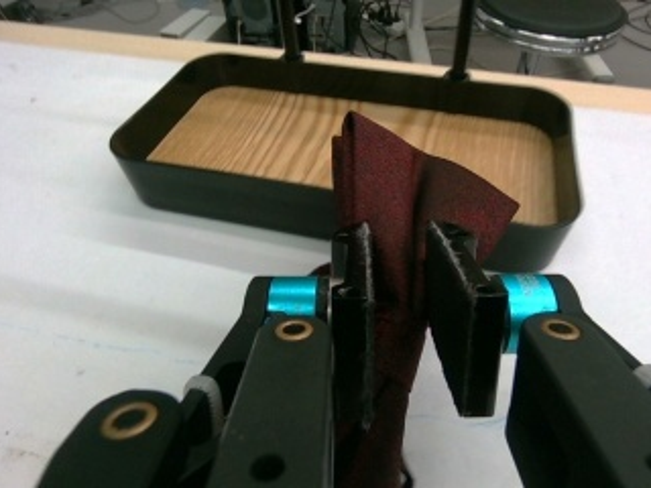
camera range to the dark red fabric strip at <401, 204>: 4.5 in
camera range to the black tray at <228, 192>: 7.4 in
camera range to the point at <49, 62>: 12.6 in
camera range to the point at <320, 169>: 8.5 in
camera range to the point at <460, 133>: 8.9 in
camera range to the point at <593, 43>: 33.0 in
